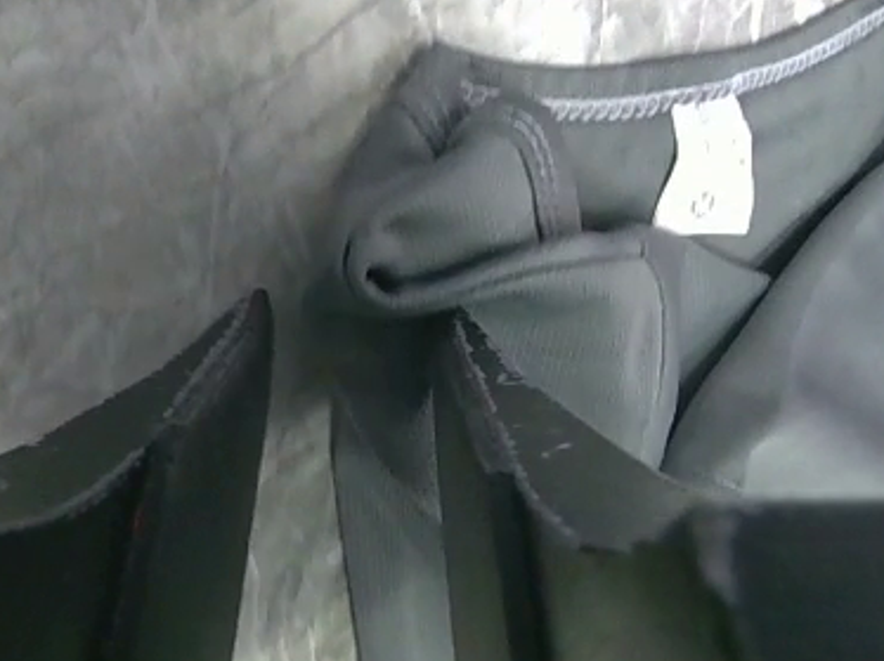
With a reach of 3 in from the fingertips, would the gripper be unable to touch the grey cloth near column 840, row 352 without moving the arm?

yes

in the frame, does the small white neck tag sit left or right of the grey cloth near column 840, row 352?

left

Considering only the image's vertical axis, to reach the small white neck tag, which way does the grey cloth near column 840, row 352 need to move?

up

